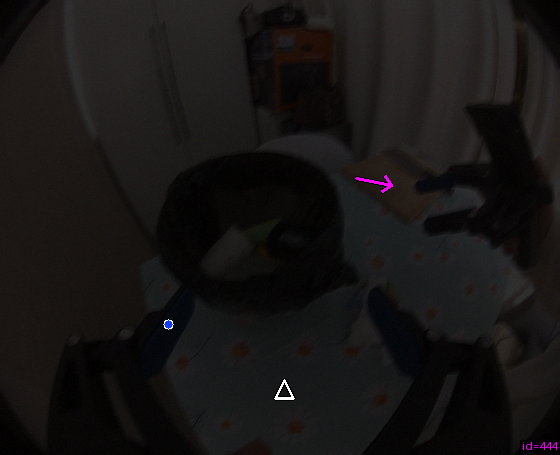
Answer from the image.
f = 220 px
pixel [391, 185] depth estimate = 53.4 cm
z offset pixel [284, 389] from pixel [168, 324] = 17.5 cm
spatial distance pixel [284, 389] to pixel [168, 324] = 27.1 cm
